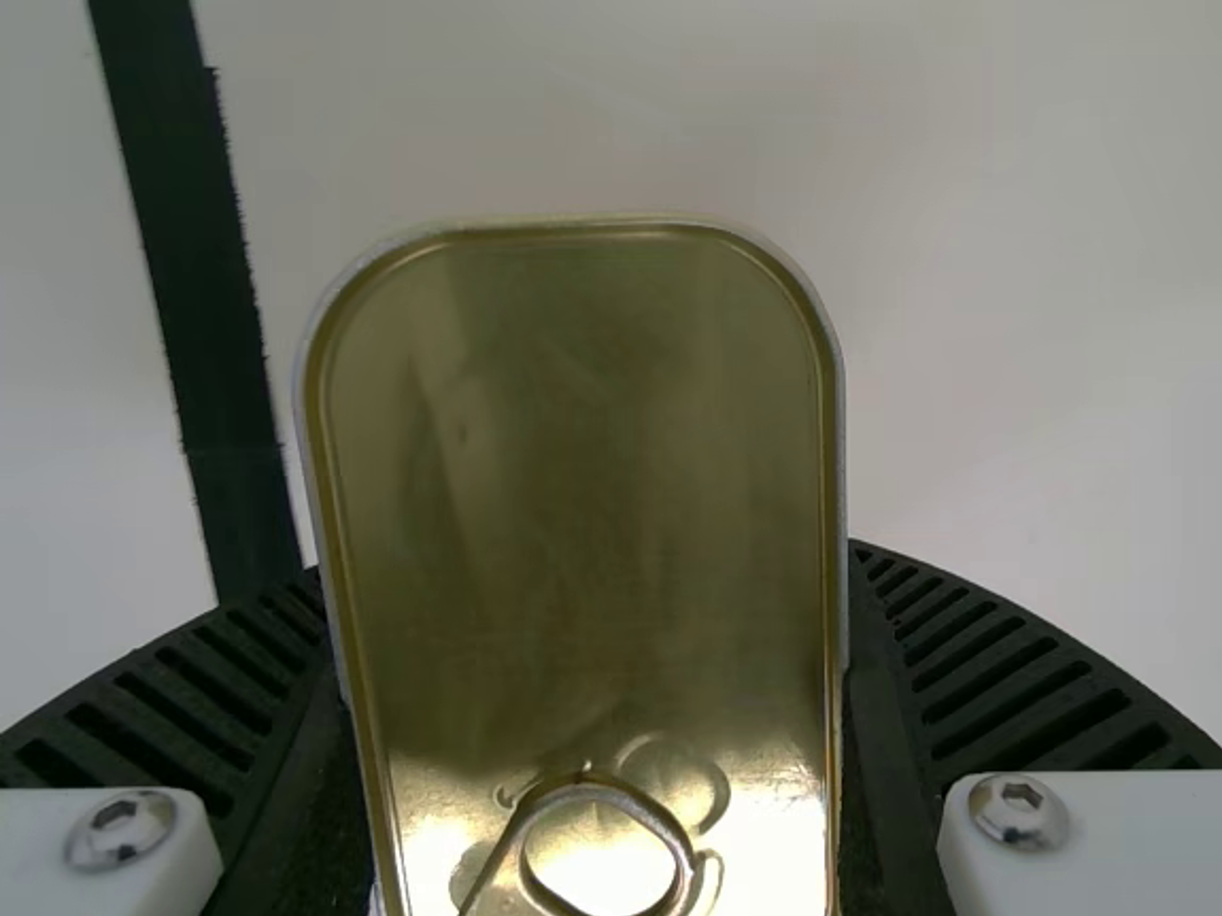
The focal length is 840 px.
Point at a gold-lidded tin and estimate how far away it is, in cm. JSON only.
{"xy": [568, 423], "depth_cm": 8.3}
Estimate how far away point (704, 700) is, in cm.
8.8
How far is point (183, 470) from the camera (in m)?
0.17
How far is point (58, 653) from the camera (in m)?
0.17
